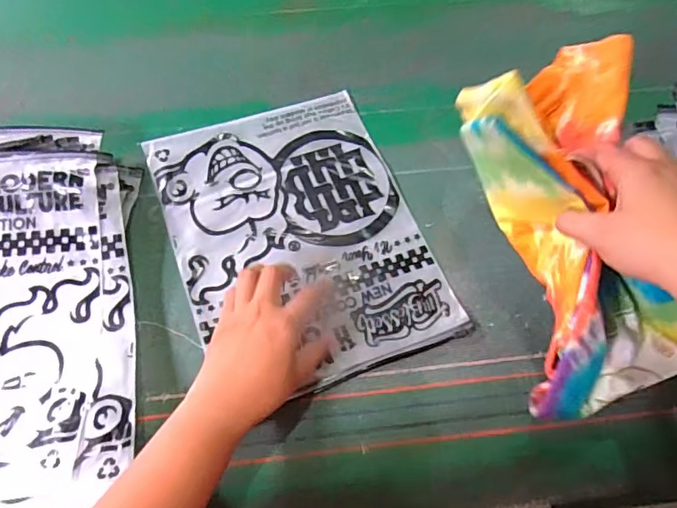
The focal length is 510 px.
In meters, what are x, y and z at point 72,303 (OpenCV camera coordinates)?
(-0.250, 0.047, 0.466)

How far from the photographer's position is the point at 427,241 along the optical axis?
0.55 m

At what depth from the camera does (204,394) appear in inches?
14.53

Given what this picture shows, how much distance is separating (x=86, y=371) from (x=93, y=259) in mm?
109

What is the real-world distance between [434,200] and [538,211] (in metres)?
0.17

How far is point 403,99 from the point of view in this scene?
63.8 centimetres

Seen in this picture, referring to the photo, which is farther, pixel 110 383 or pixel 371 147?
pixel 371 147

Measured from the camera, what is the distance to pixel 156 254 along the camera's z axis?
517mm

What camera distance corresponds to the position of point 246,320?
41.5 cm

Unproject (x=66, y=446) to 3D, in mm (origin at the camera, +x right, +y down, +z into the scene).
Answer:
(-213, 151, 388)

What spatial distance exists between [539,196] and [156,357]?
35.7cm

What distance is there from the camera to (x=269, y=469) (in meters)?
0.44

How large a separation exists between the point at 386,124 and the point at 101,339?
390mm

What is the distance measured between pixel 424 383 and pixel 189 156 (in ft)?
1.13

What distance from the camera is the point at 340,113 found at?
0.61 meters

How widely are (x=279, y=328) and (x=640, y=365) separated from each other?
28.9 cm

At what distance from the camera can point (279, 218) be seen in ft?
1.78

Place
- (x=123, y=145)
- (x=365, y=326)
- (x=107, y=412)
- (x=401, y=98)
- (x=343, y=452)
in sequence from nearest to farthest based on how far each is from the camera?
1. (x=107, y=412)
2. (x=343, y=452)
3. (x=365, y=326)
4. (x=123, y=145)
5. (x=401, y=98)

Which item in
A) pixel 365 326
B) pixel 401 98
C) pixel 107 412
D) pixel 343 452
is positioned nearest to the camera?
pixel 107 412

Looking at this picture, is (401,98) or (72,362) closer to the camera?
(72,362)

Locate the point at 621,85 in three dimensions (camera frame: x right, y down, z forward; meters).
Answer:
(0.209, -0.125, 0.397)

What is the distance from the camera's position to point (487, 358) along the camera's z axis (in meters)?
0.49
